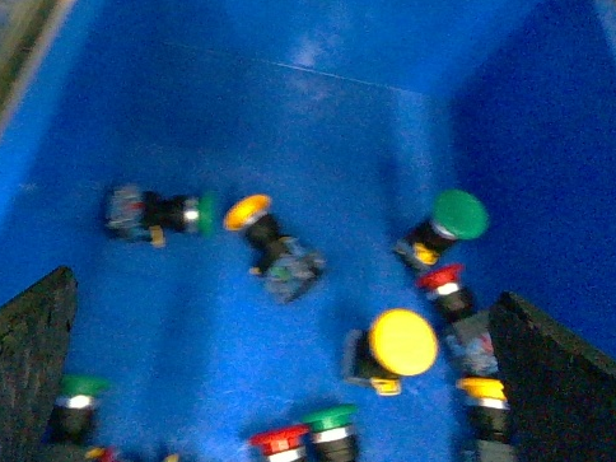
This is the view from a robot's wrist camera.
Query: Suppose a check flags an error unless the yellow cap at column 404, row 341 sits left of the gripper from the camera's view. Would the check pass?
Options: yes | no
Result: no
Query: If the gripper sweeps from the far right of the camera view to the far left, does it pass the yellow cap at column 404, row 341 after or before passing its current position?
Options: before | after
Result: before
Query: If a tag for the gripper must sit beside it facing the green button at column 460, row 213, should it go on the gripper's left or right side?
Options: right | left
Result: right
